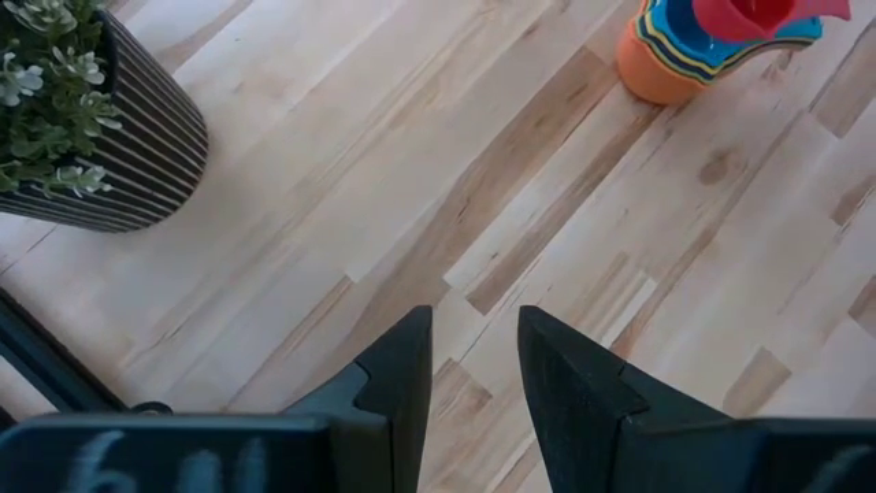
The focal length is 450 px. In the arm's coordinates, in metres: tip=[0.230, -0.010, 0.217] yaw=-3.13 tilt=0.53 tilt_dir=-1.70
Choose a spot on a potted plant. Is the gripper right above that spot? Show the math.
Potted plant: at (84, 189)
Spot straight below the gripper: (431, 329)
Offset right in the picture ≈ -0.168 m
Offset up in the picture ≈ 0.064 m
Picture right, in the arm's axes = (cos(yaw), sin(yaw)) = (cos(-3.13), sin(-3.13)) = (-1.000, -0.012)
Picture up, in the arm's axes = (-sin(yaw), cos(yaw)) = (0.012, -1.000)
Move = offset right × picture right + offset up × picture up = -0.168 × (-1.000, -0.012) + 0.064 × (0.012, -1.000) = (0.169, -0.062) m
Goal = tip + move = (0.230, -0.010) + (0.169, -0.062) = (0.399, -0.072) m
Distance to move = √(0.169² + (-0.062)²) = 0.180 m
Lined up (within 0.02 m)? 0.180 ≥ 0.02, so no
